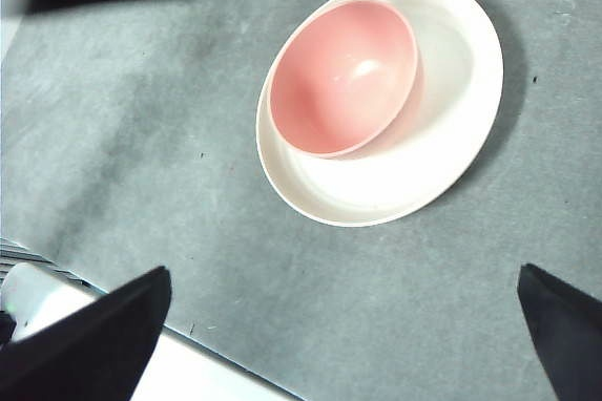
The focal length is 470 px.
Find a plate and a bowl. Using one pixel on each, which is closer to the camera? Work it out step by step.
Plate: at (389, 178), depth ≈ 34.5 cm
Bowl: at (344, 76), depth ≈ 39.2 cm
Comparison: 34.5 < 39.2
Closer: plate
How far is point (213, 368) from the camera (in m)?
0.375
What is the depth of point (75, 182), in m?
0.539
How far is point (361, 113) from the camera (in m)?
0.373
